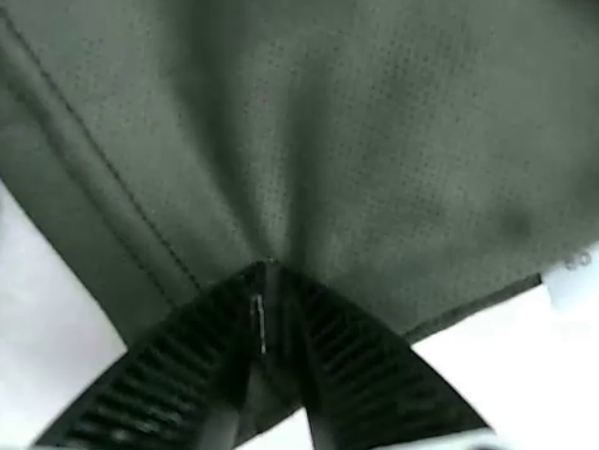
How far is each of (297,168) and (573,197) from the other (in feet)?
0.18

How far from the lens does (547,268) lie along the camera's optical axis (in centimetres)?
12.1

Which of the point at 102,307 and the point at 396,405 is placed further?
the point at 102,307

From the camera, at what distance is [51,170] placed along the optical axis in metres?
0.12

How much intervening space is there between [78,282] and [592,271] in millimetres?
110

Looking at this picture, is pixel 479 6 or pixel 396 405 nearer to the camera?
pixel 396 405

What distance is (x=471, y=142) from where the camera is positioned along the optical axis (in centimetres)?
11.4

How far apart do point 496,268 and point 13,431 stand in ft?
0.39

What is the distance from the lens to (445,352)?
13.0 cm

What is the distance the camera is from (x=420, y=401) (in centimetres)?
8.7

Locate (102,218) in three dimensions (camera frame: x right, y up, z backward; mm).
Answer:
(-41, 2, -121)

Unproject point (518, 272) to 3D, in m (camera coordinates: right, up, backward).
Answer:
(0.046, -0.010, -0.119)

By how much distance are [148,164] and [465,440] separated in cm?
7.8

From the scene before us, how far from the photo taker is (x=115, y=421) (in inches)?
3.32

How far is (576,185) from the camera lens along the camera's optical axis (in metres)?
0.12

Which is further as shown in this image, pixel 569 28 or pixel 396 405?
pixel 569 28

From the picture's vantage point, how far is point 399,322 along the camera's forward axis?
12.4 centimetres

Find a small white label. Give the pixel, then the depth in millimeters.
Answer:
[586, 266], 120 millimeters
